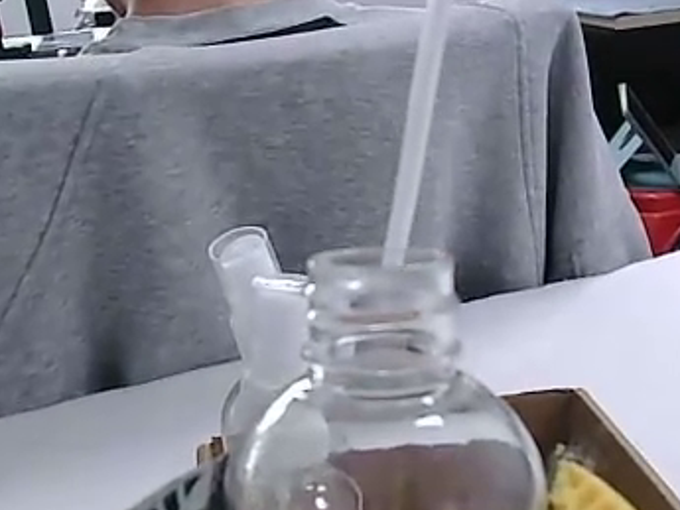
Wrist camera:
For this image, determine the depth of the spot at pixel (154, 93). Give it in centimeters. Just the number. 44.4
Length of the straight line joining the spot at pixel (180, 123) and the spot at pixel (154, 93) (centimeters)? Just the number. 1.9
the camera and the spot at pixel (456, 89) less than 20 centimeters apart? no
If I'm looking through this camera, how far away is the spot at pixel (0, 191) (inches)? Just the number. 17.5
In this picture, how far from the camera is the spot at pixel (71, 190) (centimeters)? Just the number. 45.0
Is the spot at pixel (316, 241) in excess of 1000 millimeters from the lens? no
